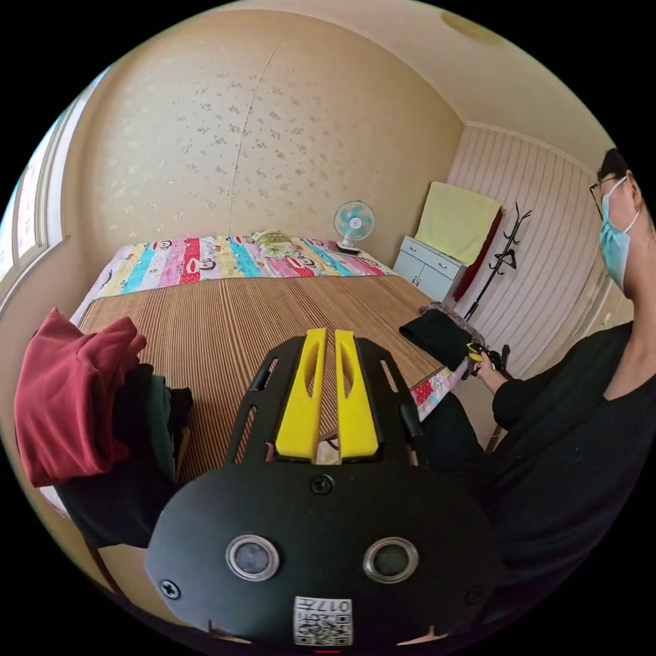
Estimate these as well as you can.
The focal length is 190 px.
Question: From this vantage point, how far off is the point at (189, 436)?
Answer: Its depth is about 0.37 m.

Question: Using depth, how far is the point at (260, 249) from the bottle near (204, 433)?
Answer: There isn't a bottle in this view.

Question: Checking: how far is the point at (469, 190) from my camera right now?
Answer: 2.01 m from the camera.

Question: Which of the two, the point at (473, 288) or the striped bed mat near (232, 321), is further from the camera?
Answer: Probably the point at (473, 288).

